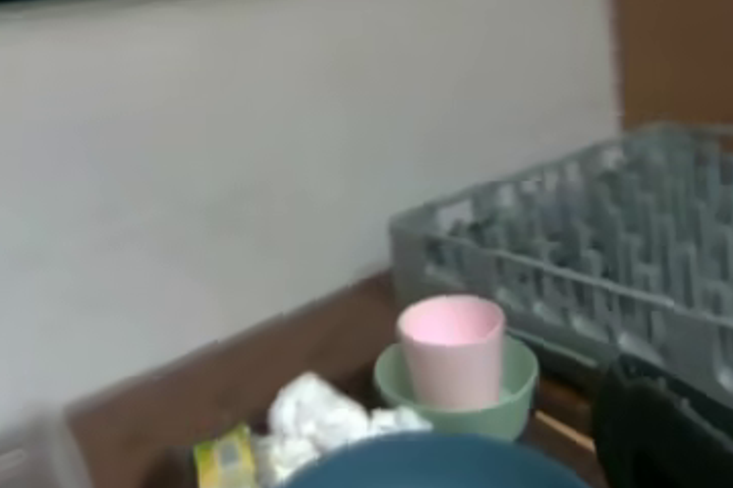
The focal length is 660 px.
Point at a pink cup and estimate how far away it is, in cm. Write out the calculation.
Pixel: (448, 326)
Edges: (450, 295), (450, 409)
Apparent size = 409 − 295 = 114 px
Physical size ≈ 8.7 cm
Depth = focal length × physical size ÷ apparent size = 660 × 8.7 ÷ 114 = 50.4 cm
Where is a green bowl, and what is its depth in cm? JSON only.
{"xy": [497, 421], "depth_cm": 45.3}
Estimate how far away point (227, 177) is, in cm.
71.8
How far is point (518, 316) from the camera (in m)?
0.561
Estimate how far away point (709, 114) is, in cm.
95.7
